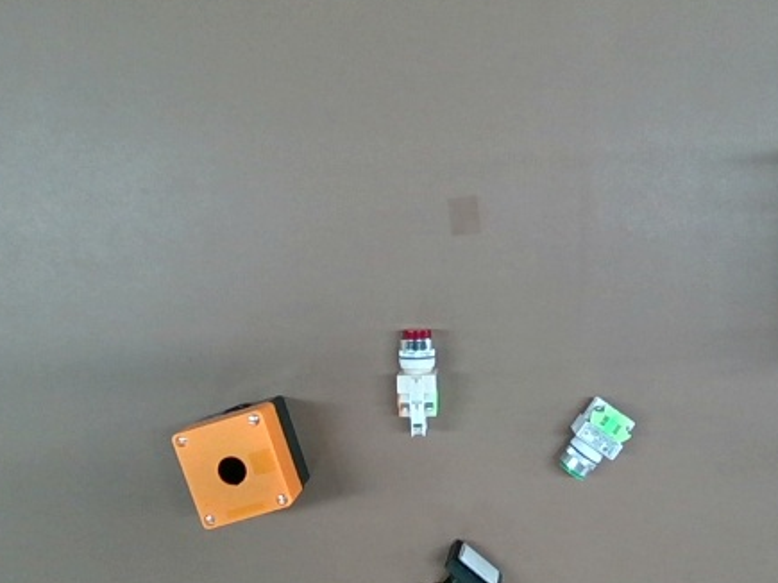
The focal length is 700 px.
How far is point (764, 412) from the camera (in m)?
0.58
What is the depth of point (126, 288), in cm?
56.1
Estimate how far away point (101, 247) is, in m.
0.56
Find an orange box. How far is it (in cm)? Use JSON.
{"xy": [240, 456], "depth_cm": 51.4}
